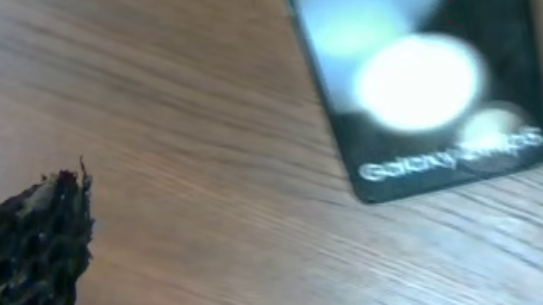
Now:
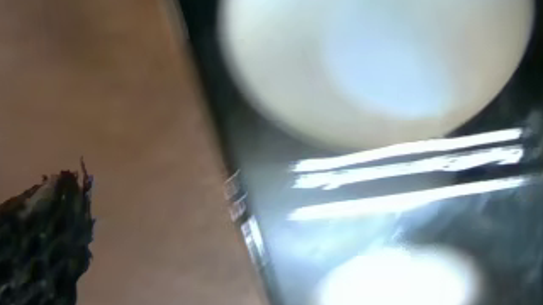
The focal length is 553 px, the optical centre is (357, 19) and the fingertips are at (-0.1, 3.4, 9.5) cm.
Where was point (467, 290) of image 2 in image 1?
[474, 81]
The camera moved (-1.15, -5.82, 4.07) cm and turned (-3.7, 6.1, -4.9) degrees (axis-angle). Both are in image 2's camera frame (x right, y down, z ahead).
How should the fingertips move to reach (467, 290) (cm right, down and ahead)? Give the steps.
In image 1: (474, 81)
Lens distortion: small
Corrected for the turn = (474, 81) rotated by (3.7, -6.1, 4.9) degrees = (409, 51)
Parallax in y = 51 − 290 = -239 px
Pixels from centre = 51 − 19 = 32 px
Depth = (focal length × move down − pixels from centre × move ahead) ÷ parallax = (553 × (-5.82) − 32 × 4.07) ÷ (-239) = (-3218.46 − 130.24) ÷ (-239) = -3348.7 ÷ (-239) = 14.0 cm
Right of the camera = (x − centre x) × depth ÷ focal length = (467 − 357) × 14.0 ÷ 553 = 2.8 cm
Down from the camera = (y − centre y) × depth ÷ focal length = (290 − 19) × 14.0 ÷ 553 = 6.9 cm
From the fingertips = (right, down, depth) − fingertips = (2.8, 6.9, 14.0) − (-0.1, 3.4, 9.5) = (2.9, 3.5, 4.5) cm
Between the fingers? no
